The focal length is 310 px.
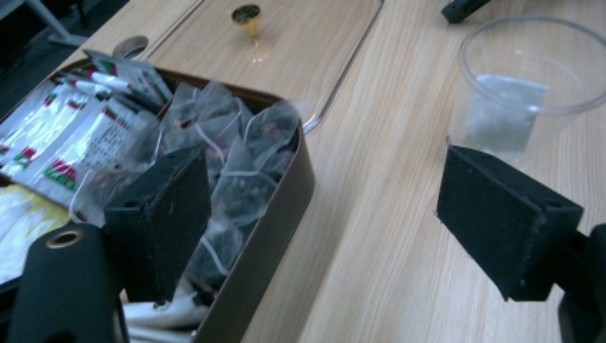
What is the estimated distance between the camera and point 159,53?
0.379 meters

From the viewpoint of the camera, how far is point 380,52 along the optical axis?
12.36 inches

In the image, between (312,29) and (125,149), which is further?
(312,29)

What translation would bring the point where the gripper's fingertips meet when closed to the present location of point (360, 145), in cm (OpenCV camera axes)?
(3.8, -2.4, 14.8)

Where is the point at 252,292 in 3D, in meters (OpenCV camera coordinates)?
(-0.031, 0.073, 0.188)

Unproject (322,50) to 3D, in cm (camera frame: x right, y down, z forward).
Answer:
(2.0, -12.9, 33.0)

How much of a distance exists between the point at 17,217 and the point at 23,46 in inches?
86.92

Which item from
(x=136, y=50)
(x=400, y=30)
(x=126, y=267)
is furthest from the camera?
(x=136, y=50)

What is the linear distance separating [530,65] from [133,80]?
27.6 cm

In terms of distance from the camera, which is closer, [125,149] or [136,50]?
[125,149]

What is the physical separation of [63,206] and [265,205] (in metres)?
0.155

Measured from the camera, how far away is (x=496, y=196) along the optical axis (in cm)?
7.6

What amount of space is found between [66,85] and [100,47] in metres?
0.185

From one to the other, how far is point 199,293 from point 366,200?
0.131 metres

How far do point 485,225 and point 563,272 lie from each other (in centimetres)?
1.8

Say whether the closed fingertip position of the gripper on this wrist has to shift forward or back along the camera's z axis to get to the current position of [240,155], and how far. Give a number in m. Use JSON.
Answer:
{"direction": "forward", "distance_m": 0.077}

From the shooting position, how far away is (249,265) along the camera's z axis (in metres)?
0.171

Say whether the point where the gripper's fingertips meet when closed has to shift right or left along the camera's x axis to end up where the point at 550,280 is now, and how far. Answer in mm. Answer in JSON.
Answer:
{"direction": "right", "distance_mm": 46}

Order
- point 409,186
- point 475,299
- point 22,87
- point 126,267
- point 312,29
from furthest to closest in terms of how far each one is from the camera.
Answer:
point 22,87 > point 312,29 > point 409,186 > point 475,299 > point 126,267

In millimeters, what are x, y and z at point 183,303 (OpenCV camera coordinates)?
(-63, 70, 164)

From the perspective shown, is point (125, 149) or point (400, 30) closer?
point (125, 149)

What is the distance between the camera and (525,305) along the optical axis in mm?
182

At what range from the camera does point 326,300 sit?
0.201 meters

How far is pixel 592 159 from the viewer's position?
0.220m

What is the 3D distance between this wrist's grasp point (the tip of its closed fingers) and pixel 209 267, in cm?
9.3

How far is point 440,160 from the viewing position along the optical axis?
240mm

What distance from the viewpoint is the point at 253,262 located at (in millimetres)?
176
